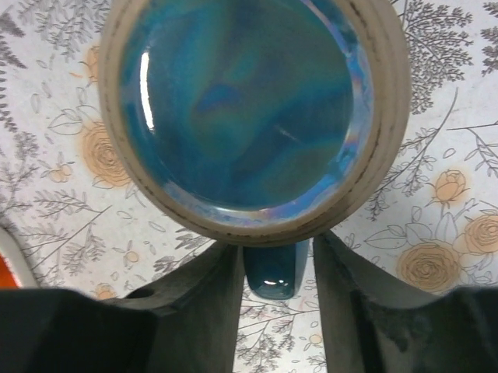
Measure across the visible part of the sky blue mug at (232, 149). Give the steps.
True size ≈ 8.4 cm
Edge pixels: (117, 149), (397, 149)
Size in pixels = 397 - 117 = 280 px
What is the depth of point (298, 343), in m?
0.252
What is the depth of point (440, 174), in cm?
19.4
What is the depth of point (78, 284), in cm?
26.4
